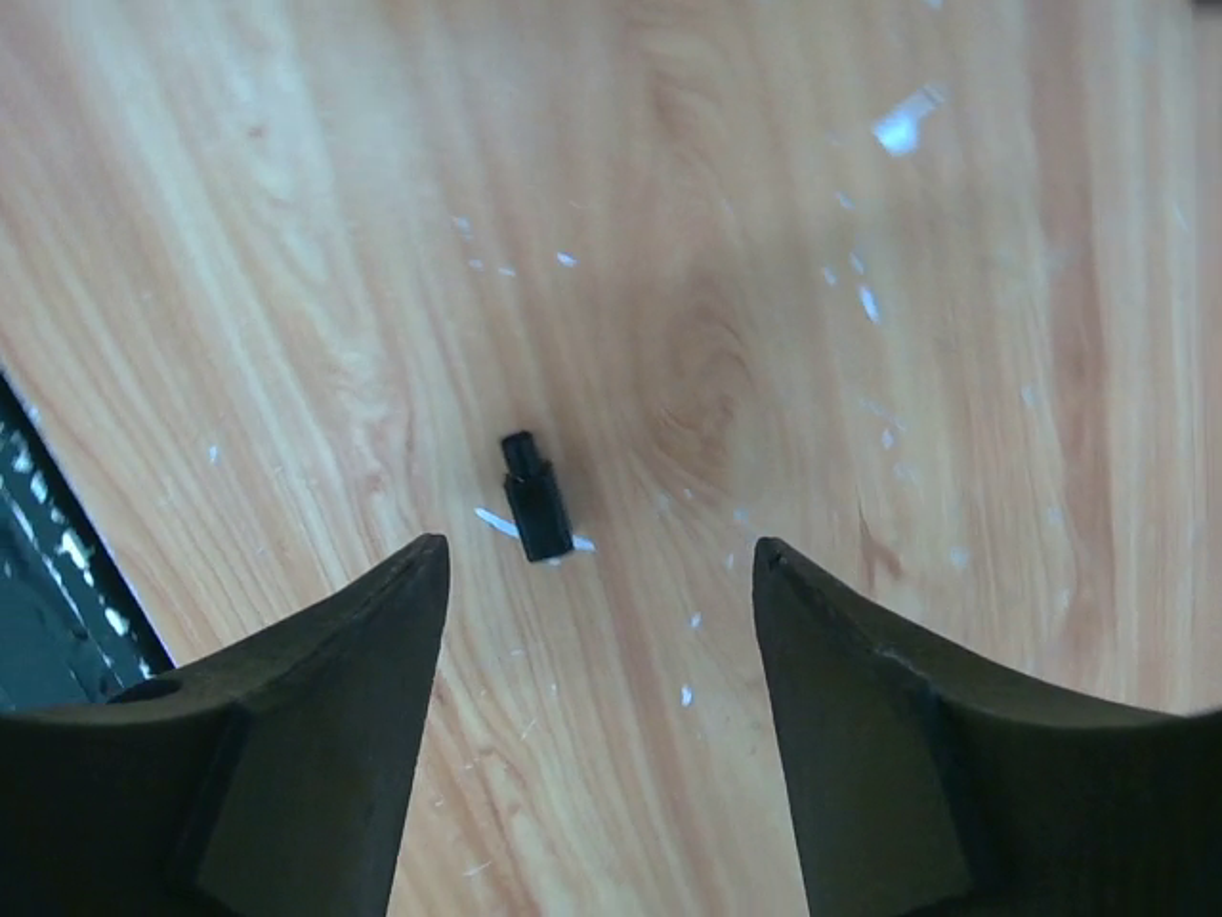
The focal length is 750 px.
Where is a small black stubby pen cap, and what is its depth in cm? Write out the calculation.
Pixel: (537, 505)
Edge pixels: (513, 434), (554, 557)
Size in pixels = sqrt((554 - 513)^2 + (557 - 434)^2) = 130 px
Actual size: about 3.4 cm
Distance from the camera = focal length * actual size / size in pixels = 750 * 3.4 / 130 = 19.6 cm
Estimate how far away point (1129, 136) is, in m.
0.181
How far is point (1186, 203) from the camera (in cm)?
18.8
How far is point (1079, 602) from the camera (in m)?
0.226
